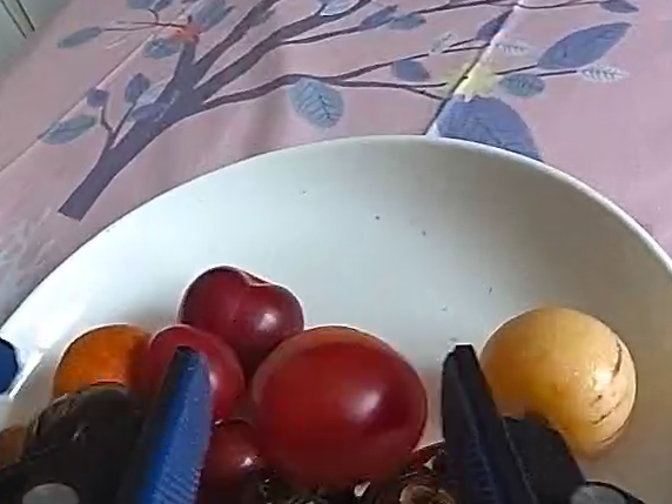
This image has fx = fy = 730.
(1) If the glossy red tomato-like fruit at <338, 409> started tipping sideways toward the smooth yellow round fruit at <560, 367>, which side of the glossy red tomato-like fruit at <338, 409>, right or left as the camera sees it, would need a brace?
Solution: right
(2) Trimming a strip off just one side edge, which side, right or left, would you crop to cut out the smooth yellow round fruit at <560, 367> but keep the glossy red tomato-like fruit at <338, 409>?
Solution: right
